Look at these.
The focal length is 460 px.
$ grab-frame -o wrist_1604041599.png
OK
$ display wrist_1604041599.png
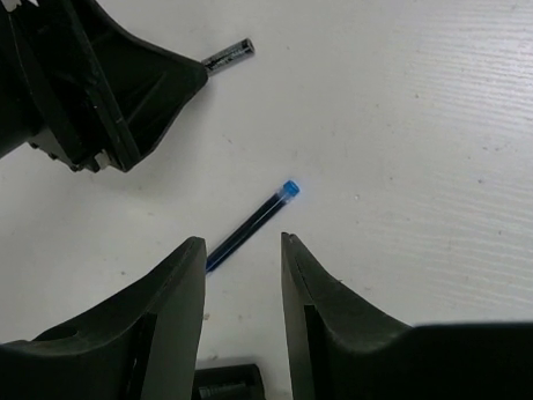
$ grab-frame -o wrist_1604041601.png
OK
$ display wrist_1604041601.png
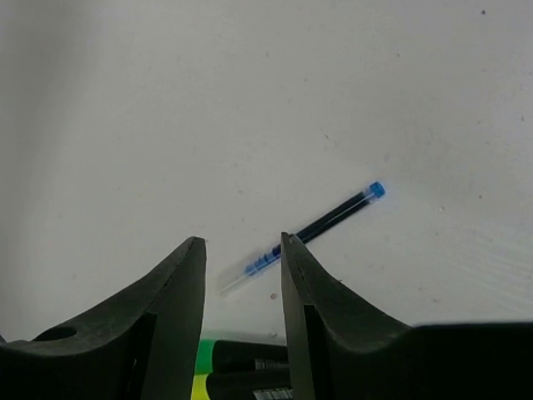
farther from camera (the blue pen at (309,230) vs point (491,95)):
the blue pen at (309,230)
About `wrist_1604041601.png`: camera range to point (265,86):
33.1 cm
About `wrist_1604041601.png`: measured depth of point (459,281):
25.7 cm
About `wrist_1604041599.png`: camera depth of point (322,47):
26.6 cm
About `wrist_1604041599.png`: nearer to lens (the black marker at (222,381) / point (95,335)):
point (95,335)
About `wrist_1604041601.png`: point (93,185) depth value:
42.6 cm
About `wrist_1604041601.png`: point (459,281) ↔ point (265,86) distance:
18.4 cm
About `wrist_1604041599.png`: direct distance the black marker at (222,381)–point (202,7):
23.9 cm
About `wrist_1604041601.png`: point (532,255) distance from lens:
23.9 cm
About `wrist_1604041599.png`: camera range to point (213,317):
29.8 cm
